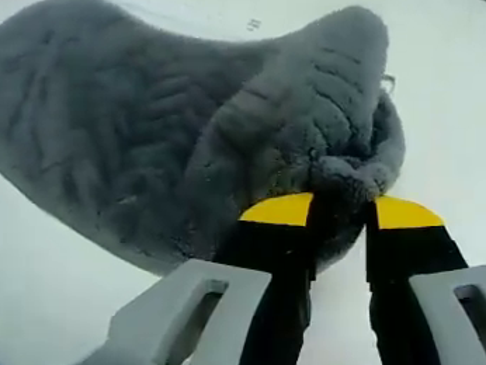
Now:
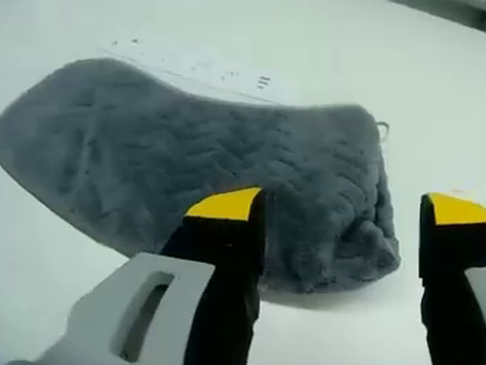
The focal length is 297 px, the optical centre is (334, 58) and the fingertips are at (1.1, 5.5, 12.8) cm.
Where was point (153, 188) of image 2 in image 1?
[106, 138]
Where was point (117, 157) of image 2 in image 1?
[67, 98]
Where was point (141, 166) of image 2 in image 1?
[95, 110]
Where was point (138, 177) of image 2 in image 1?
[89, 123]
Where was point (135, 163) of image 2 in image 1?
[89, 106]
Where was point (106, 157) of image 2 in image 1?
[54, 97]
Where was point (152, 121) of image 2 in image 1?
[116, 57]
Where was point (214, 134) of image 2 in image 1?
[188, 75]
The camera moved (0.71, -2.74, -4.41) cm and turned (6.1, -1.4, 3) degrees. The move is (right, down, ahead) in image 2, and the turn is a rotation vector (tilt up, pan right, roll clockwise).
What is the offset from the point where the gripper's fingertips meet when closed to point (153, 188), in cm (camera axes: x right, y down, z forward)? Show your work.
Match in image 1: (106, 138)
Lens distortion: too large to triangulate
Depth by eye ≈ 15.8 cm
Right of the camera ≈ -12.1 cm
Down from the camera ≈ 8.7 cm
From the fingertips = (right, down, depth) - fingertips = (-12.1, 8.7, 15.8) - (1.1, 5.5, 12.8) = (-13.2, 3.2, 3.0) cm
If I closed now, would that point be between the fingertips? no
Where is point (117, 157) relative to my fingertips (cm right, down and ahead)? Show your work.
Match in image 1: (67, 98)
Lens distortion: too large to triangulate
Depth by eye ≈ 16.3 cm
Right of the camera ≈ -15.7 cm
Down from the camera ≈ 7.1 cm
From the fingertips = (right, down, depth) - fingertips = (-15.7, 7.1, 16.3) - (1.1, 5.5, 12.8) = (-16.8, 1.6, 3.5) cm
If I closed now, would that point be between the fingertips? no
